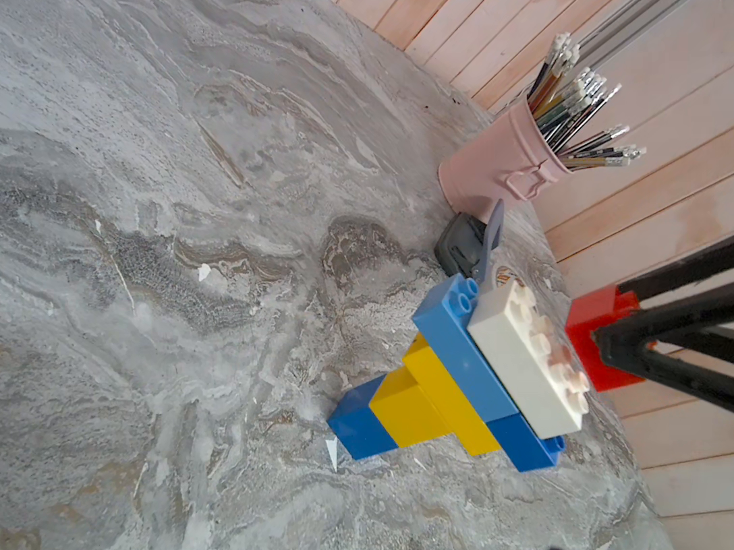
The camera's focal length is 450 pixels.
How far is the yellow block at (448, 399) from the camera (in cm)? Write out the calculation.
Physical size ~ 6.6 cm
Edges: (410, 345), (486, 453)
Size in pixels = sqrt((486 - 410)**2 + (453 - 345)**2) = 132 px
Depth = focal length * physical size / size in pixels = 450 * 6.6 / 132 = 22.5 cm
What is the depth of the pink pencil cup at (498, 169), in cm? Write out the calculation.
Physical size ~ 8.1 cm
Edges: (476, 136), (519, 201)
Size in pixels = sqrt((519 - 476)**2 + (201 - 136)**2) = 78 px
Depth = focal length * physical size / size in pixels = 450 * 8.1 / 78 = 46.7 cm
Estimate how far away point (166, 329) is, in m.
0.244
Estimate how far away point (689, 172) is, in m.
0.620
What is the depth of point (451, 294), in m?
0.214
